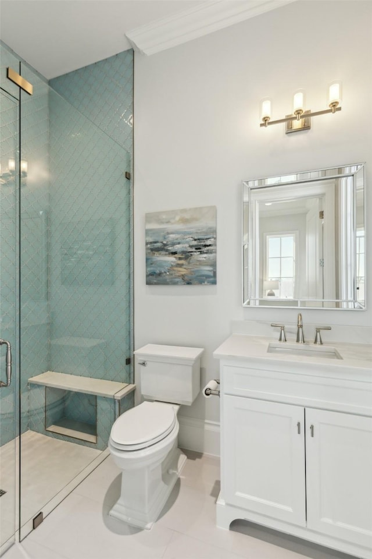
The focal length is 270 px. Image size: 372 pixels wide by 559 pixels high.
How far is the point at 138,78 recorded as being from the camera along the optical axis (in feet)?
7.22

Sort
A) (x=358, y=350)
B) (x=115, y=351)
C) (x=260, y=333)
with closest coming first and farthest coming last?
(x=358, y=350) → (x=260, y=333) → (x=115, y=351)

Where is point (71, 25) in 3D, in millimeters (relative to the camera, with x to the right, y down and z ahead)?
(-850, -1878, 2031)

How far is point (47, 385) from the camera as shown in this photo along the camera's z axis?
1.79m

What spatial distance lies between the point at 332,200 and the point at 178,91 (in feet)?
4.56

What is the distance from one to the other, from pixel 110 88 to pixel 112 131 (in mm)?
365

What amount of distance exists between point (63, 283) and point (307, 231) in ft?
5.54

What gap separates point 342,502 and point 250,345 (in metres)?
0.77

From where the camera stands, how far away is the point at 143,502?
141 centimetres

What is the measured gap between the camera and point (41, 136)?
5.86 ft

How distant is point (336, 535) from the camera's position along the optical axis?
1188mm

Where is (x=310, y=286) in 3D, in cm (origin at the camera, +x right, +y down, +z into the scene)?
(78, 5, 173)

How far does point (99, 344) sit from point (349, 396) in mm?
1687

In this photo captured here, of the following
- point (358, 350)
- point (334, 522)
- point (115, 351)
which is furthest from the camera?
point (115, 351)

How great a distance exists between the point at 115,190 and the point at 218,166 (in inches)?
32.4

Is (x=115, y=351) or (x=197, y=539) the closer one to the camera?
(x=197, y=539)

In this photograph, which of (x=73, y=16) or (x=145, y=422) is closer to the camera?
(x=145, y=422)

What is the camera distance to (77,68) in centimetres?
244

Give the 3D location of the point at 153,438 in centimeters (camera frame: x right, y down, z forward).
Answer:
(-16, 79, 137)

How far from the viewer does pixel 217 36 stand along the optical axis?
1.97 metres

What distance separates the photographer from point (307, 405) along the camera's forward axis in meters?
1.24

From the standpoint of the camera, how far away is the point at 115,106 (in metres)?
2.29
